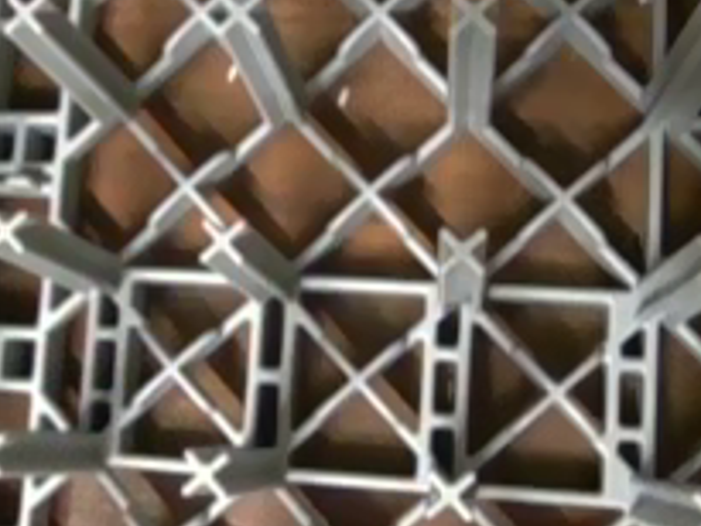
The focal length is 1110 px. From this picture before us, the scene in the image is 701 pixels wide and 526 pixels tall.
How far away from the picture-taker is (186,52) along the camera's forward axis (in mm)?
339

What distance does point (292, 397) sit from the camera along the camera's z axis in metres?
0.320

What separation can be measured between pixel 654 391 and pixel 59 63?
0.596 ft

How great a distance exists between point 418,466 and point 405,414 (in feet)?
0.050

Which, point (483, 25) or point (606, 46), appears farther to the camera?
point (606, 46)

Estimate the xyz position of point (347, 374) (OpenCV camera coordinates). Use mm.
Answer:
(-2, 32, 318)

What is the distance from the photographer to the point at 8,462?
251 millimetres

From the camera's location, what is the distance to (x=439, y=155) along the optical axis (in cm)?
33.0

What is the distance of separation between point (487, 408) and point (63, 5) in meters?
0.183

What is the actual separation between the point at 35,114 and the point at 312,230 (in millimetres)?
94

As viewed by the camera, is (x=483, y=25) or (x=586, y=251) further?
(x=586, y=251)

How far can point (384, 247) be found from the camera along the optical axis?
329 mm

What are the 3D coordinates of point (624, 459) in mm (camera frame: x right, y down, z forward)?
(73, 54, 312)

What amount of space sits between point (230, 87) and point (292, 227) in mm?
48

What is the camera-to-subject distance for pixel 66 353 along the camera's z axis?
1.078 feet

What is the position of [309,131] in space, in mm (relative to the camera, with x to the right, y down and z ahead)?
(-13, -39, 331)

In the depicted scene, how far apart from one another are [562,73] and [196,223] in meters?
0.116

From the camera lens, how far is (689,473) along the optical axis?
0.308 meters

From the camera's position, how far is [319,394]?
324 millimetres

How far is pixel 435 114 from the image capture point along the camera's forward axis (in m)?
0.336
